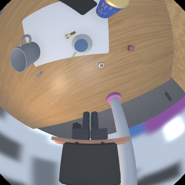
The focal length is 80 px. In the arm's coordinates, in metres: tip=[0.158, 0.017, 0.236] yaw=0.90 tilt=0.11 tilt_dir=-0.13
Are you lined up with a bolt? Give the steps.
Bolt: at (69, 34)
Going straight down, the gripper lands at: (88, 65)
Gap right in the picture ≈ -0.054 m
Gap up in the picture ≈ 0.129 m
Picture right, in the arm's axes = (cos(yaw), sin(yaw)) = (cos(0.90), sin(0.90)) = (0.622, 0.783)
Picture up, in the arm's axes = (-sin(yaw), cos(yaw)) = (-0.783, 0.622)
Move = gap right × picture right + gap up × picture up = -0.054 × (0.622, 0.783) + 0.129 × (-0.783, 0.622) = (-0.135, 0.038) m
Goal = tip + move = (0.158, 0.017) + (-0.135, 0.038) = (0.023, 0.055) m
Length of the move = √((-0.135)² + 0.038²) = 0.140 m
Lined up (within 0.02 m)? 0.140 ≥ 0.02, so no
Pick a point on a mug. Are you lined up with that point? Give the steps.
Mug: at (29, 53)
Going straight down, the gripper lands at: (88, 65)
Gap right in the picture ≈ -0.187 m
Gap up in the picture ≈ 0.110 m
Picture right, in the arm's axes = (cos(yaw), sin(yaw)) = (cos(0.90), sin(0.90)) = (0.622, 0.783)
Picture up, in the arm's axes = (-sin(yaw), cos(yaw)) = (-0.783, 0.622)
Move = gap right × picture right + gap up × picture up = -0.187 × (0.622, 0.783) + 0.110 × (-0.783, 0.622) = (-0.202, -0.078) m
Goal = tip + move = (0.158, 0.017) + (-0.202, -0.078) = (-0.044, -0.061) m
Length of the move = √((-0.202)² + (-0.078)²) = 0.217 m
Lined up (within 0.02 m)? 0.217 ≥ 0.02, so no
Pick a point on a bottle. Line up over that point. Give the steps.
Bottle: at (82, 43)
Going straight down, the gripper lands at: (88, 65)
Gap right in the picture ≈ -0.009 m
Gap up in the picture ≈ 0.104 m
Picture right, in the arm's axes = (cos(yaw), sin(yaw)) = (cos(0.90), sin(0.90)) = (0.622, 0.783)
Picture up, in the arm's axes = (-sin(yaw), cos(yaw)) = (-0.783, 0.622)
Move = gap right × picture right + gap up × picture up = -0.009 × (0.622, 0.783) + 0.104 × (-0.783, 0.622) = (-0.087, 0.058) m
Goal = tip + move = (0.158, 0.017) + (-0.087, 0.058) = (0.071, 0.075) m
Length of the move = √((-0.087)² + 0.058²) = 0.105 m
Lined up already (within 0.02 m)? 0.105 ≥ 0.02, so no
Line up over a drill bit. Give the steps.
Drill bit: at (72, 57)
Going straight down, the gripper lands at: (88, 65)
Gap right in the picture ≈ -0.058 m
Gap up in the picture ≈ 0.042 m
Picture right, in the arm's axes = (cos(yaw), sin(yaw)) = (cos(0.90), sin(0.90)) = (0.622, 0.783)
Picture up, in the arm's axes = (-sin(yaw), cos(yaw)) = (-0.783, 0.622)
Move = gap right × picture right + gap up × picture up = -0.058 × (0.622, 0.783) + 0.042 × (-0.783, 0.622) = (-0.069, -0.019) m
Goal = tip + move = (0.158, 0.017) + (-0.069, -0.019) = (0.089, -0.002) m
Length of the move = √((-0.069)² + (-0.019)²) = 0.072 m
Lined up already (within 0.02 m)? 0.072 ≥ 0.02, so no
